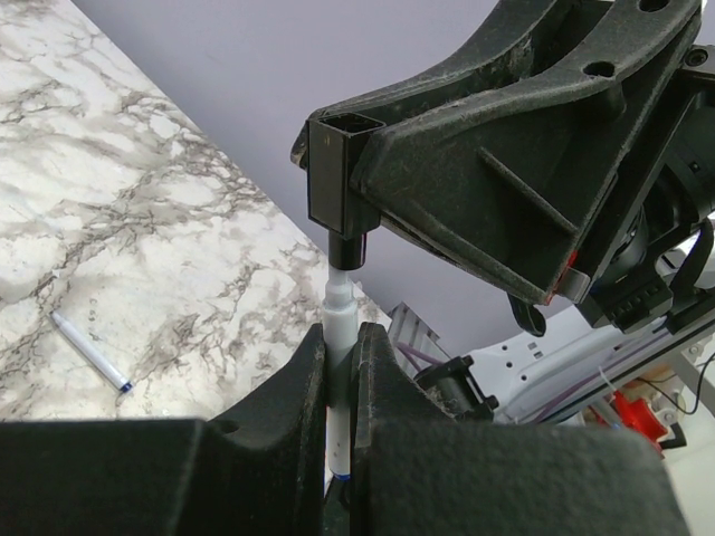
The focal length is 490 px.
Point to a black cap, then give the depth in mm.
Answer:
[346,248], 108 mm

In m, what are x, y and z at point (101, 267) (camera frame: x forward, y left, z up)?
(0.444, 0.233, 0.000)

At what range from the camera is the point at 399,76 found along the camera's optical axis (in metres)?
0.681

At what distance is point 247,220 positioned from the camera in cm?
66.6

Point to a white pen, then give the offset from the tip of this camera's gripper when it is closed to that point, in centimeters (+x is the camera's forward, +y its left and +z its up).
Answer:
(339, 307), offset (-3.3, 0.1, 1.1)

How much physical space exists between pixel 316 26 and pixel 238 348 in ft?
1.527

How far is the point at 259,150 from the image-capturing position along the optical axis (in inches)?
30.41

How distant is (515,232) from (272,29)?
676mm

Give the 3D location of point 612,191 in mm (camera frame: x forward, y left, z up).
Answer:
(156, -84, 25)

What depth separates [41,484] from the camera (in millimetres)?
31

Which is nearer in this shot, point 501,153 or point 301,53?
point 501,153

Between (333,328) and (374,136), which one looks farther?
(333,328)

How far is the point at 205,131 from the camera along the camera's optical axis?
2.557ft

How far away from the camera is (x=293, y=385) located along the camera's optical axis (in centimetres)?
9.4

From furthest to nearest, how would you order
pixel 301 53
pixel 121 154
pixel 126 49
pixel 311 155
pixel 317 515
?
pixel 126 49
pixel 301 53
pixel 121 154
pixel 311 155
pixel 317 515

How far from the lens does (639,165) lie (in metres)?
0.155

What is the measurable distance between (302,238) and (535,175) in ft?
2.024

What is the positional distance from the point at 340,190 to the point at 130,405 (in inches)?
13.93

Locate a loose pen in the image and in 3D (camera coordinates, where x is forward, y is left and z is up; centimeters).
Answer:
(91, 352), at (37.7, 20.6, -6.5)

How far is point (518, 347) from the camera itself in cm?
47.3
